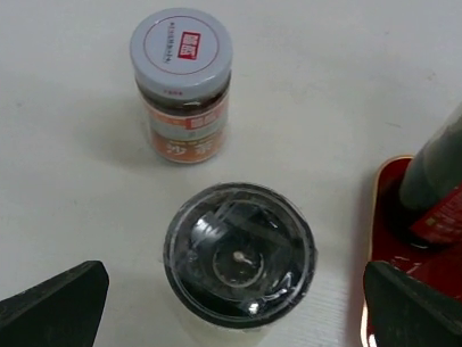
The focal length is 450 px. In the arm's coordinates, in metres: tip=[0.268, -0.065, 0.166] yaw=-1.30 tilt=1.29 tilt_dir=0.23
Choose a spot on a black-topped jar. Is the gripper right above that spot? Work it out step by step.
Black-topped jar: at (240, 264)
Going straight down, the gripper lands at: (226, 293)
Offset right in the image ≈ 0.005 m
Offset up in the image ≈ 0.012 m
Image right, in the arm's axes = (cos(yaw), sin(yaw)) = (cos(-1.30), sin(-1.30)) = (0.267, -0.964)
Image up, in the arm's axes = (-sin(yaw), cos(yaw)) = (0.964, 0.267)
Move = offset right × image right + offset up × image up = 0.005 × (0.267, -0.964) + 0.012 × (0.964, 0.267) = (0.013, -0.002) m
Target = tip + move = (0.268, -0.065) + (0.013, -0.002) = (0.281, -0.067) m
Length of the move = √(0.013² + (-0.002)²) = 0.013 m
Lined up (within 0.02 m)? 0.013 < 0.02, so yes
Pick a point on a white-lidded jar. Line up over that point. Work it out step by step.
White-lidded jar: at (181, 85)
Going straight down, the gripper lands at: (226, 293)
Offset right in the image ≈ -0.025 m
Offset up in the image ≈ 0.129 m
Image right, in the arm's axes = (cos(yaw), sin(yaw)) = (cos(-1.30), sin(-1.30)) = (0.267, -0.964)
Image up, in the arm's axes = (-sin(yaw), cos(yaw)) = (0.964, 0.267)
Move = offset right × image right + offset up × image up = -0.025 × (0.267, -0.964) + 0.129 × (0.964, 0.267) = (0.118, 0.059) m
Target = tip + move = (0.268, -0.065) + (0.118, 0.059) = (0.386, -0.006) m
Length of the move = √(0.118² + 0.059²) = 0.132 m
Lined up before the move (within 0.02 m)? 0.132 ≥ 0.02, so no
